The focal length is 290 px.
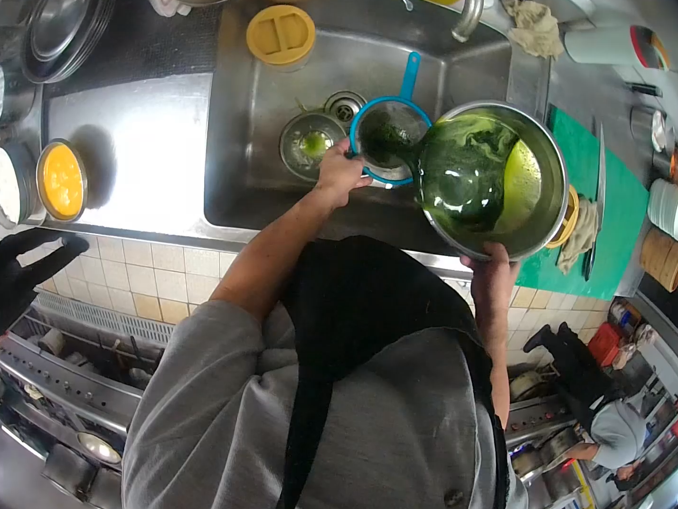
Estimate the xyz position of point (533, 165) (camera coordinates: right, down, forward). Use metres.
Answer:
(0.356, -0.158, 0.425)

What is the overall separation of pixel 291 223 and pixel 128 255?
5.588 ft

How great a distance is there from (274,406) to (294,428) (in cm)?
2.8

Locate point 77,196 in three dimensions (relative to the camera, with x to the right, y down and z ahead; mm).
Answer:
(-465, -106, 361)

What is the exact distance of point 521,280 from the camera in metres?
0.572

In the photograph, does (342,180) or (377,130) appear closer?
(342,180)

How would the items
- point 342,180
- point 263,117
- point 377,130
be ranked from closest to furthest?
point 342,180 → point 377,130 → point 263,117

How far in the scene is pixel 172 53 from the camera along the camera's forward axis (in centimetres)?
33.4

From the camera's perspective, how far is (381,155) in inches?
24.21

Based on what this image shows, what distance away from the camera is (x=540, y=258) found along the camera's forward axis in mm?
546

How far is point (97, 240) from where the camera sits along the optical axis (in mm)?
1451

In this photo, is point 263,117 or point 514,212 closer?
point 514,212

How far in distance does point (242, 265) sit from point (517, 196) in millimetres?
478

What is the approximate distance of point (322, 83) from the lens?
0.661 metres

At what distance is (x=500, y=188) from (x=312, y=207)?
344mm

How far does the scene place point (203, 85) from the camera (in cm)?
37.9

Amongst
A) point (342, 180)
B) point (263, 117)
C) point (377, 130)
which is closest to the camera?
point (342, 180)

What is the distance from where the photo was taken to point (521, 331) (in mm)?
2200

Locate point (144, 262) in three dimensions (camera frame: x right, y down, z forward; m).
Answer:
(-1.206, 0.050, 1.533)

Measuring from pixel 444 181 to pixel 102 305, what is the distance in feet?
8.124

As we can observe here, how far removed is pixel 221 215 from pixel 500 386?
1.847 ft

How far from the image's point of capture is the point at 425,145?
43.2cm
